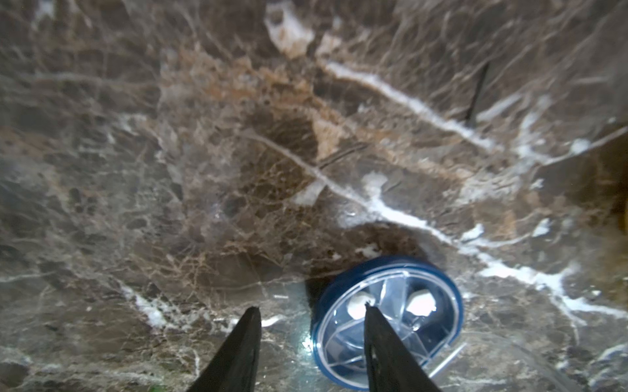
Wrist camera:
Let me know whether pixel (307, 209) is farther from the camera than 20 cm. no
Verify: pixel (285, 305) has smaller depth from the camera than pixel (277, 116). no
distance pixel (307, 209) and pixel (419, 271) 5.5 cm
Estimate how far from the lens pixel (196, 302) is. 10.7 cm
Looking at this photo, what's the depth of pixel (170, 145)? 8.3 cm
